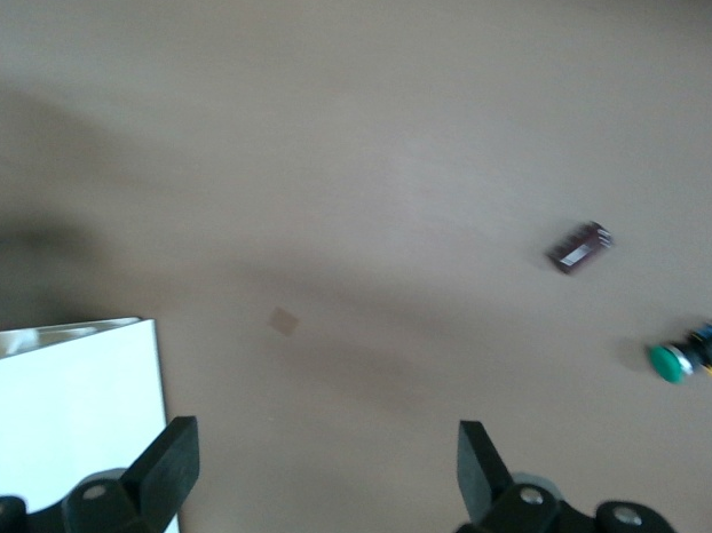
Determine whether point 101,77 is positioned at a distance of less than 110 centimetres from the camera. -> yes
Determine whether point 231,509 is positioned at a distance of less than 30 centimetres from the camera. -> no
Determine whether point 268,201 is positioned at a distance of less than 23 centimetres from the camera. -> no
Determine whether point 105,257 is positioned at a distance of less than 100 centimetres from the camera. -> yes
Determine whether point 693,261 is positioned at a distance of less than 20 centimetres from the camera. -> no
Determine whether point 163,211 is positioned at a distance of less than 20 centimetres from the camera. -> no
